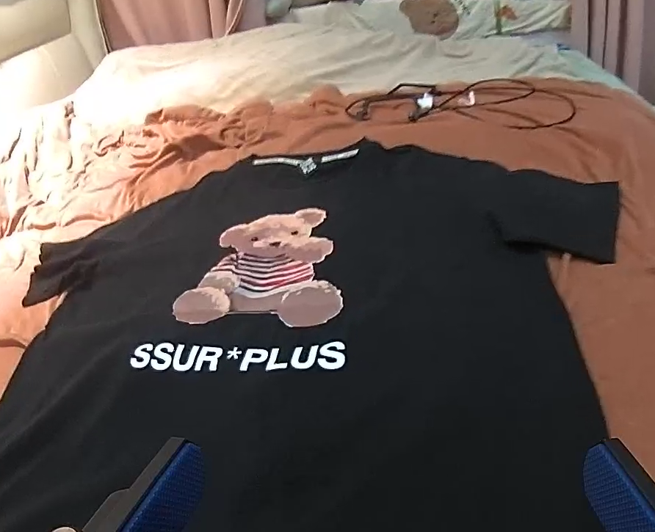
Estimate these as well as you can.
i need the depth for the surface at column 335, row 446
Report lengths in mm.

317 mm.

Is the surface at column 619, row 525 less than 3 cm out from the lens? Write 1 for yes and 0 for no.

0

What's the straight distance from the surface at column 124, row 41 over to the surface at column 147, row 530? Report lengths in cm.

199.3 cm.

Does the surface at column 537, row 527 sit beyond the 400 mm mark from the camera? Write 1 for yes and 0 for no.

0

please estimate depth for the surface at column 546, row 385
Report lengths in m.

0.327 m.

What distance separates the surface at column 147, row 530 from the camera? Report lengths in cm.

7.9 cm.

